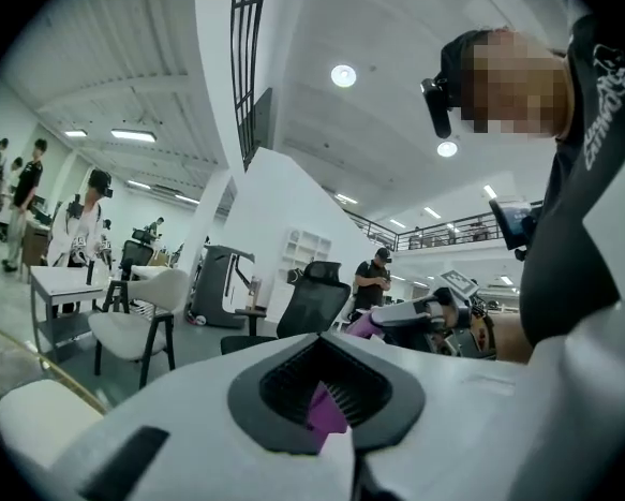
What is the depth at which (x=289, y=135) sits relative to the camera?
5005mm

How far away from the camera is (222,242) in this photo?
3.053 m

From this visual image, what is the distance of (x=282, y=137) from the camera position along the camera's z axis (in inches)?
195.16

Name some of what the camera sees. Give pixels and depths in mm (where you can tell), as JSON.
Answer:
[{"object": "black office chair", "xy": [310, 300], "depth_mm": 1175}, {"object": "pale chair", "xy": [138, 317]}]

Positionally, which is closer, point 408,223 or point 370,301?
point 370,301

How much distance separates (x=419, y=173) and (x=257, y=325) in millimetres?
6223

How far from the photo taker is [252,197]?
10.864 ft

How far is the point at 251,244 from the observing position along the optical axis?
10.482ft

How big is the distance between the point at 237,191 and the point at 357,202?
17.332ft

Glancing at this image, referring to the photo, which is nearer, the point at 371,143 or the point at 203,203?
the point at 203,203

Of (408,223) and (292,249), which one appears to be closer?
(292,249)

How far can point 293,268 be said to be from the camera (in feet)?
10.702

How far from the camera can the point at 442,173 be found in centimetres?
399.2

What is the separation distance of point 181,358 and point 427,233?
660.5 cm

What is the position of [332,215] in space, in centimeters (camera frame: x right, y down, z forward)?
(47.5, -83.2, 373.7)

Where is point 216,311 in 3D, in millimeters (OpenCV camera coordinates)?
(-1247, 779, 1843)

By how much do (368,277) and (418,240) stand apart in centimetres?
433.7

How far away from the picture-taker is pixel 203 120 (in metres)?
1.411
